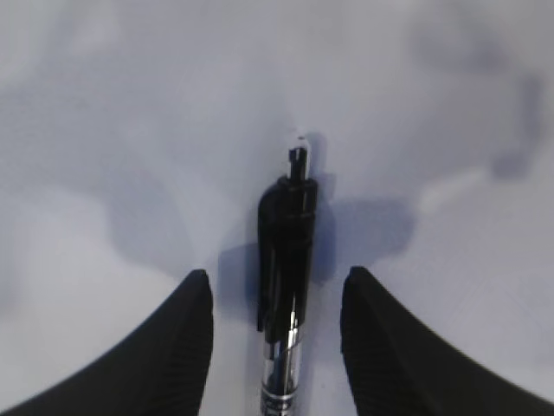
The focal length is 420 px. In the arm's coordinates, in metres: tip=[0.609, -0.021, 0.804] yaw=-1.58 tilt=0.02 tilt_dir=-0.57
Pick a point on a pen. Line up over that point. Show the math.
Pen: at (286, 261)
Where the gripper would land: (274, 281)
Gap right in the image ≈ 0.003 m
Gap up in the image ≈ 0.006 m
Image right, in the arm's axes = (cos(yaw), sin(yaw)) = (cos(-1.58), sin(-1.58)) = (-0.009, -1.000)
Image up, in the arm's axes = (-sin(yaw), cos(yaw)) = (1.000, -0.009)
Move = gap right * image right + gap up * image up = 0.003 * (-0.009, -1.000) + 0.006 * (1.000, -0.009) = (0.006, -0.003) m
Goal = tip + move = (0.609, -0.021) + (0.006, -0.003) = (0.615, -0.024) m
Distance to move = sqrt(0.006^2 + (-0.003)^2) = 0.007 m
Lined up already (within 0.02 m)? 0.007 < 0.02, so yes
